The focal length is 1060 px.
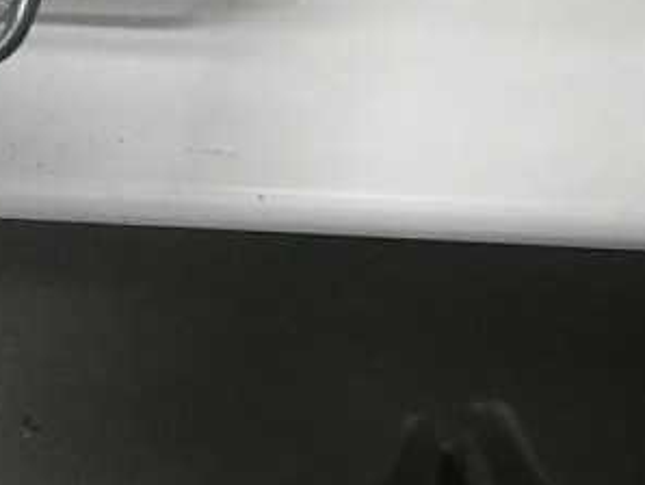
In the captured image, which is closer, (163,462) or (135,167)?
(135,167)

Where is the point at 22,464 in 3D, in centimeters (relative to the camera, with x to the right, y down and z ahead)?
(-32.0, 23.9, 121.5)

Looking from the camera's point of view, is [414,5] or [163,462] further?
[163,462]

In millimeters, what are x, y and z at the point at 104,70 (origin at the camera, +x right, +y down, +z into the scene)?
(-90, -72, 455)

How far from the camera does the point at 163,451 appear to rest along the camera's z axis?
1191 mm

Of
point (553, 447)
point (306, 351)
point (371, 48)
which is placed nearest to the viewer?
point (371, 48)

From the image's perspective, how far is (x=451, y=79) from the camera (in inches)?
16.94

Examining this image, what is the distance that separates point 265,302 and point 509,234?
86.0 cm

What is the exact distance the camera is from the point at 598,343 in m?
1.149

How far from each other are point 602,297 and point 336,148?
0.819m

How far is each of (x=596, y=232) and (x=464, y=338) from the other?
79.7 centimetres

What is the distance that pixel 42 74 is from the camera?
0.458 metres

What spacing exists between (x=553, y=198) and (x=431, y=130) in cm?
5.6

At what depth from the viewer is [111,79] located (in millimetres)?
453

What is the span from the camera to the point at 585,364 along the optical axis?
1.142 m

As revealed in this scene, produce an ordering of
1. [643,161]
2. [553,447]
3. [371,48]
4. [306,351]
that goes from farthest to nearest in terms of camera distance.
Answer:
[306,351], [553,447], [371,48], [643,161]

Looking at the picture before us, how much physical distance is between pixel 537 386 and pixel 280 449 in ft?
0.935

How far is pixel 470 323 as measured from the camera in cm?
118.6

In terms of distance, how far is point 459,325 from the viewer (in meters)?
1.188

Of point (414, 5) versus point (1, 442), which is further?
point (1, 442)

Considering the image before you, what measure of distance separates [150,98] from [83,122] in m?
0.028

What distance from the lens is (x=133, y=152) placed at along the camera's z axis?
0.434m

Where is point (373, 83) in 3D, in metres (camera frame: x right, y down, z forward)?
(0.021, -0.065, 0.435)
